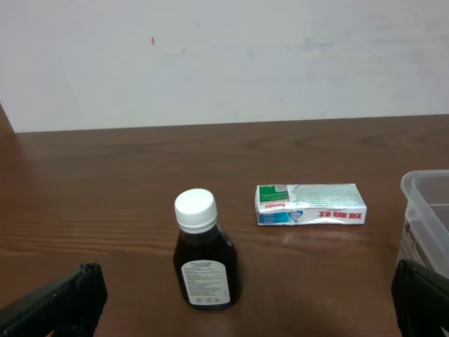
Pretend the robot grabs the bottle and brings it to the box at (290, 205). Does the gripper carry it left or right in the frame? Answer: Right.
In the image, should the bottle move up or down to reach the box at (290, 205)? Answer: Up.
